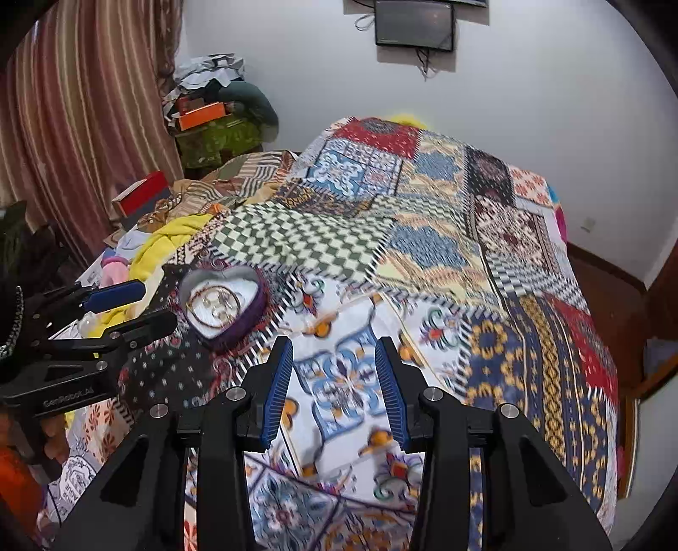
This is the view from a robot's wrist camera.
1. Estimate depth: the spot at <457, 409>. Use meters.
~0.068 meters
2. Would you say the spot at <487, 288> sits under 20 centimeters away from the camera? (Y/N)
N
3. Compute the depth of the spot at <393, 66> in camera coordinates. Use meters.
~1.000 meters
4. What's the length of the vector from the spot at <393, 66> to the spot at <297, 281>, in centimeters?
~137.3 centimeters
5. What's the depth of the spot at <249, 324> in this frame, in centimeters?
~26.7 centimeters
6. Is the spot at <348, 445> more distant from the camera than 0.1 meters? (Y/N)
Y
